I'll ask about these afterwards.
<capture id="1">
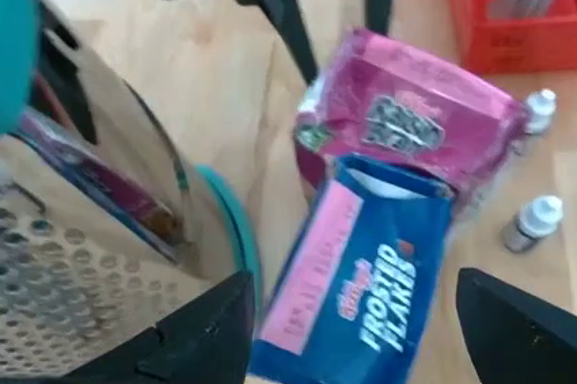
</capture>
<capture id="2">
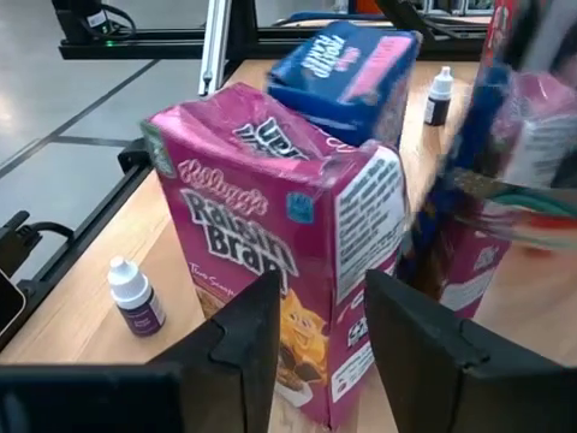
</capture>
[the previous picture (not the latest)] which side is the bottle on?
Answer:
right
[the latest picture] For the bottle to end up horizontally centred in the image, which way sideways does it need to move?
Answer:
right
